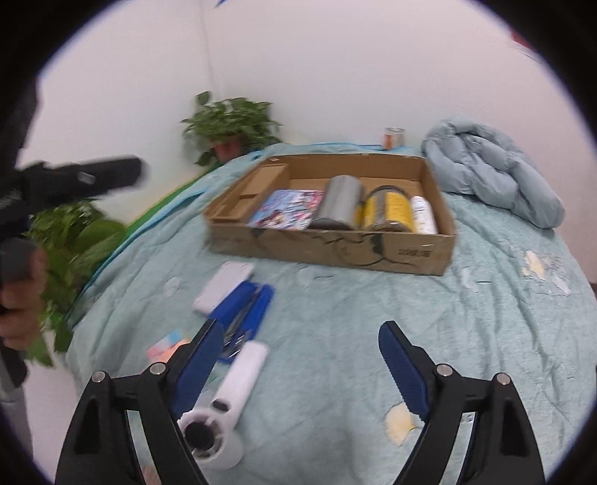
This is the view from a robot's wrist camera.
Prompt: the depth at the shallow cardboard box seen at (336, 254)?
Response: 32.9 cm from the camera.

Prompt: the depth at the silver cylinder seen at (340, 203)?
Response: 33.3 cm from the camera.

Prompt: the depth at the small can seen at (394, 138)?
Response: 80.6 cm from the camera.

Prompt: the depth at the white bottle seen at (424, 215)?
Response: 33.7 cm from the camera.

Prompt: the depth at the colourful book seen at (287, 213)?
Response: 42.6 cm from the camera.

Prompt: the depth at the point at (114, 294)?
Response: 36.5 cm from the camera.

